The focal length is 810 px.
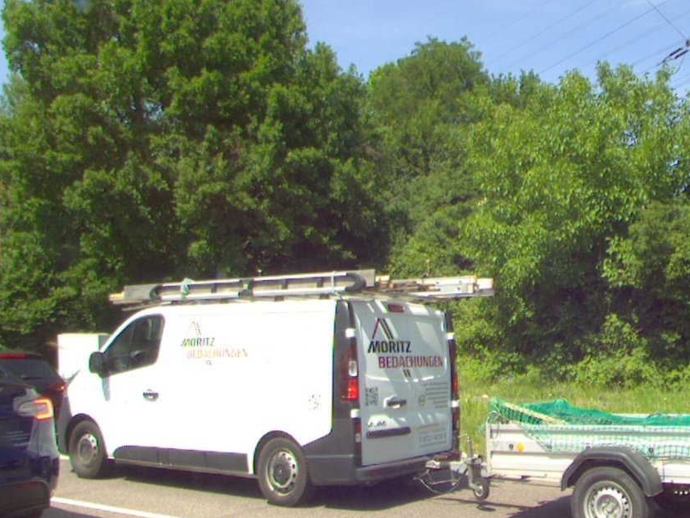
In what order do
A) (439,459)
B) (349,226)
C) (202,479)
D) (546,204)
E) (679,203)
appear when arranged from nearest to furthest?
(439,459) < (202,479) < (679,203) < (546,204) < (349,226)

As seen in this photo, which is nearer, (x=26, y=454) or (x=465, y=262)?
(x=26, y=454)

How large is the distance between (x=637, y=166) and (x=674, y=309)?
346 cm

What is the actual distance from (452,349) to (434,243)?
17405 mm

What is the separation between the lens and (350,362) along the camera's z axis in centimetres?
736

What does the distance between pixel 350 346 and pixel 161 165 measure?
22.6m

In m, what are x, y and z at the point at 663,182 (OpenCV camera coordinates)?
(7.44, -1.76, 18.31)

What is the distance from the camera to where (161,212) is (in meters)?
28.0

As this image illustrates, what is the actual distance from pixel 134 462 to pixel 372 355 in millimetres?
3360

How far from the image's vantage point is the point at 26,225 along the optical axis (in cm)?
2984

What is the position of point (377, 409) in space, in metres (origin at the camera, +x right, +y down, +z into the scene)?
(0.31, 1.34, 7.53)

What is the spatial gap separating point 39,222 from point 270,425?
22459mm

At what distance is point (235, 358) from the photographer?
8281 millimetres

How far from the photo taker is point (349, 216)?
26563mm

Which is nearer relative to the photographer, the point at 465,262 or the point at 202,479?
the point at 202,479

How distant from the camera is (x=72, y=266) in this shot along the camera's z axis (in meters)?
31.4

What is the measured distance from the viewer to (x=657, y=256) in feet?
55.1

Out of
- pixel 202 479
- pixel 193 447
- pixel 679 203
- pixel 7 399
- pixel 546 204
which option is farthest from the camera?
pixel 546 204

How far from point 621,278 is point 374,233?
11.5m

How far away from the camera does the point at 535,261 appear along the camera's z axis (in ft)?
61.4

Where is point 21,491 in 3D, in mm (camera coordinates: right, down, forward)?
(-2284, 1616, 6202)

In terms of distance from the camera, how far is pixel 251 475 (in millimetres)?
8062
